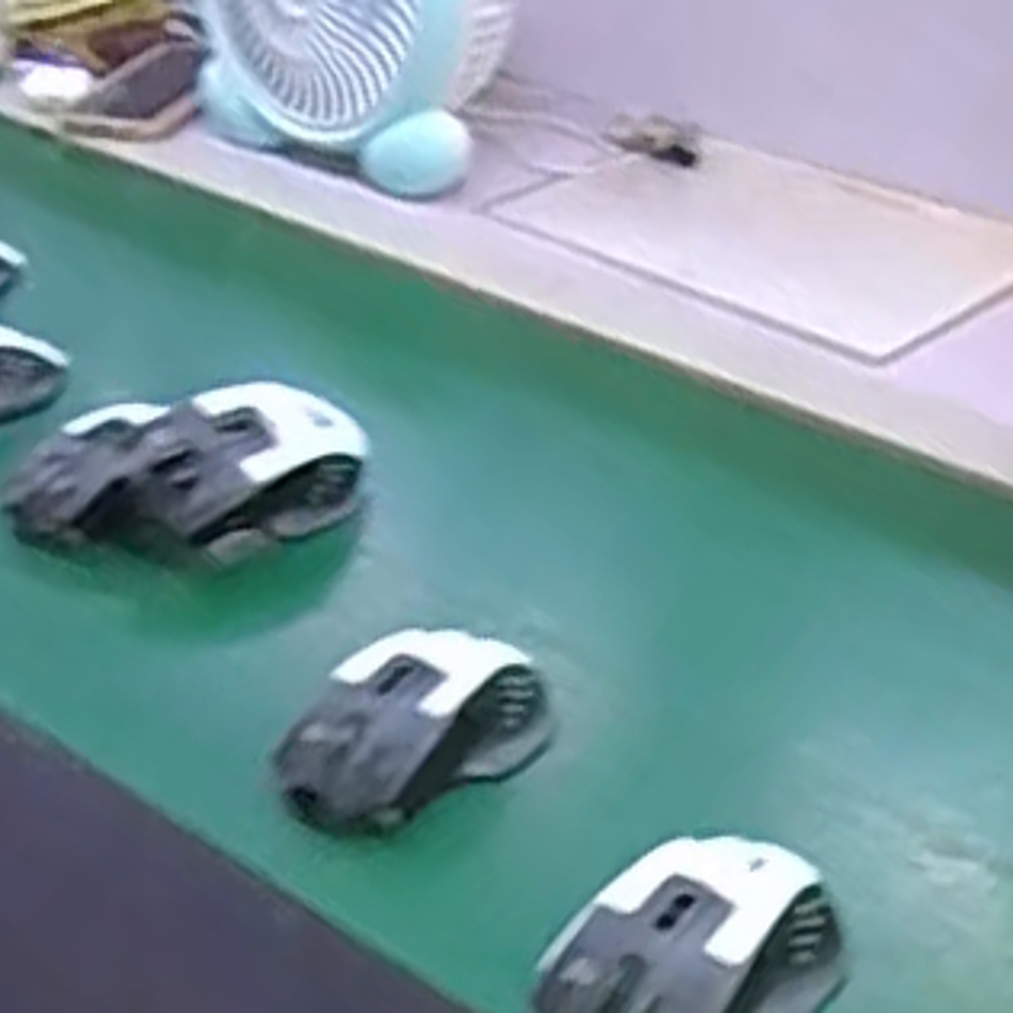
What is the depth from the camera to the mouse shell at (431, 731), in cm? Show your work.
Opposite edges: (280, 787), (540, 670)
Physical size across the view ~ 10.6 cm
Size in pixels = sqrt((540 - 280)**2 + (787 - 670)**2) = 285 px
Focal length ~ 1790 px
Distance from the camera = focal length * physical size / size in pixels = 1790 * 10.6 / 285 = 66.6 cm
